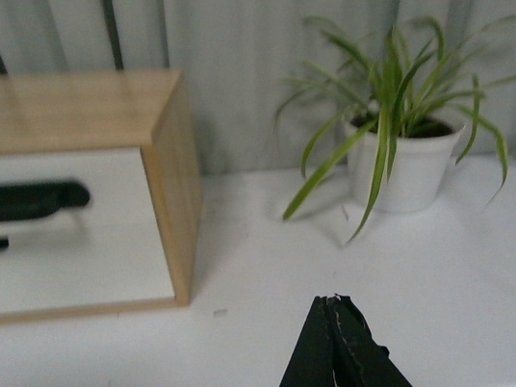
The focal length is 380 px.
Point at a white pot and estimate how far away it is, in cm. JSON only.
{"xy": [421, 158], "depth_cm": 52.5}
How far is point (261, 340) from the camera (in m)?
0.401
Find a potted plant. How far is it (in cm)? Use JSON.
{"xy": [391, 97], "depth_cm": 52.8}
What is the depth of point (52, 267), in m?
0.382
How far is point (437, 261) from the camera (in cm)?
50.1
